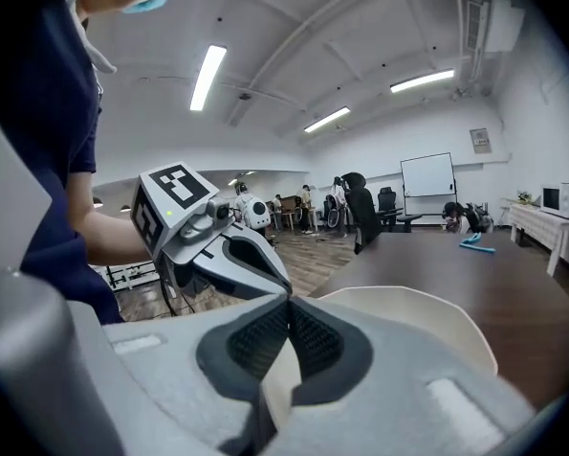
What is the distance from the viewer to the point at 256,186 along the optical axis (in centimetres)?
506.6

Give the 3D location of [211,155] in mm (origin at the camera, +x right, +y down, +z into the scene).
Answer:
(-1820, -1796, 3183)

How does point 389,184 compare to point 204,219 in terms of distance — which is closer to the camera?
point 204,219

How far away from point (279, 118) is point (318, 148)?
189.3 centimetres

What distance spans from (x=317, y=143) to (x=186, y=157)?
14.083ft

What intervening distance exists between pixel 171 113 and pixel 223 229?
158.60 inches

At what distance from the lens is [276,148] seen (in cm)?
437.3

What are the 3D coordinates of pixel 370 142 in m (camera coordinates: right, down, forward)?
(2.469, -2.450, 3.431)

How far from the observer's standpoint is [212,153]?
3.185m

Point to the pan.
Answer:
(416, 312)

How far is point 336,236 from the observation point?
4088 mm

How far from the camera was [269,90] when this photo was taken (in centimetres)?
234.7

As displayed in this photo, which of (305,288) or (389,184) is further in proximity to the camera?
(389,184)

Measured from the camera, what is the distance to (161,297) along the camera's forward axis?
181.3 centimetres

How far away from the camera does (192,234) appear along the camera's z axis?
126mm

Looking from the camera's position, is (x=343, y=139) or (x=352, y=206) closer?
(x=352, y=206)

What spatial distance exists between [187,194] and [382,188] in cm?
455.3

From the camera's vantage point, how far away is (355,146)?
381.6 cm
